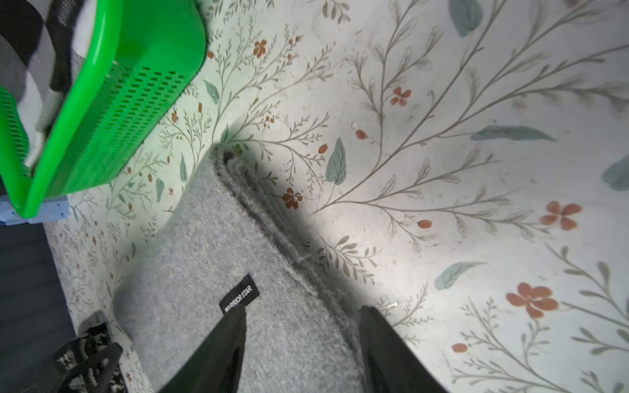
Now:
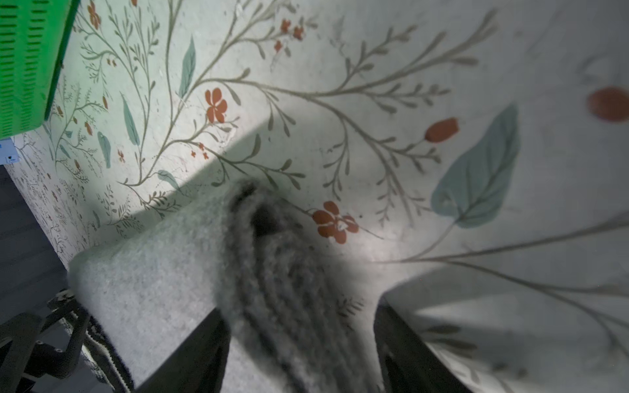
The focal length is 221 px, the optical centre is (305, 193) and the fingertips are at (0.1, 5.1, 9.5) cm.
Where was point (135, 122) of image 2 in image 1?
[186, 168]
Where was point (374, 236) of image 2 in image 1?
[309, 200]
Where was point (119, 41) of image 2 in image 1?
[187, 127]
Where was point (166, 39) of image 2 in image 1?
[214, 125]
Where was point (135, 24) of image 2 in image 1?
[198, 119]
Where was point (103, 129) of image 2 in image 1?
[161, 176]
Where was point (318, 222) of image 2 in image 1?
[285, 200]
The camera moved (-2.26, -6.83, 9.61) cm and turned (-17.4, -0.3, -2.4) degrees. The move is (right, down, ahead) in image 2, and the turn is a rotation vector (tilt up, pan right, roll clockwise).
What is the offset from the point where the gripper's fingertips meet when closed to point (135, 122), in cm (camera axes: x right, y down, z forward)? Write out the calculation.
Match in image 1: (186, 168)
Lens distortion: small
With the camera's turn undone = (186, 168) rotated by (17.4, 0.3, 2.4) degrees = (180, 90)
Disparity in x = 180 - 135 = 45 px
Pixels from centre = 180 - 305 = -125 px
Depth = (focal length · move right - pixels from centre · move ahead) / disparity = (221 · (-2.26) - (-125) · 9.61) / 45 = (-499.46 - (-1201.25)) / 45 = 701.79 / 45 = 15.6 cm
Right of the camera ≈ -12.1 cm
Down from the camera ≈ -4.6 cm
Offset = (right, down, depth) - fingertips = (-12.1, -4.6, 15.6) - (0.1, 5.1, 9.5) = (-12.2, -9.7, 6.1) cm
Would closing now pinch that exact spot? no
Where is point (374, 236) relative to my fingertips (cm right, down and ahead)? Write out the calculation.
Match in image 1: (309, 200)
Lens distortion: small
With the camera's turn undone = (309, 200) rotated by (17.4, 0.3, 2.4) degrees = (311, 132)
Disparity in y = 132 - 236 = -104 px
Pixels from centre = 132 - 193 = -61 px
Depth = (focal length · move down - pixels from centre · move ahead) / disparity = (221 · (-6.83) - (-61) · 9.61) / (-104) = (-1509.43 - (-586.21)) / (-104) = -923.22 / (-104) = 8.9 cm
Right of the camera = (x - centre x) · depth / focal length = (374 - 305) · 8.9 / 221 = 2.8 cm
Down from the camera = (y - centre y) · depth / focal length = (236 - 193) · 8.9 / 221 = 1.7 cm
Offset = (right, down, depth) - fingertips = (2.8, 1.7, 8.9) - (0.1, 5.1, 9.5) = (2.7, -3.4, -0.6) cm
Would closing now pinch that exact spot? no
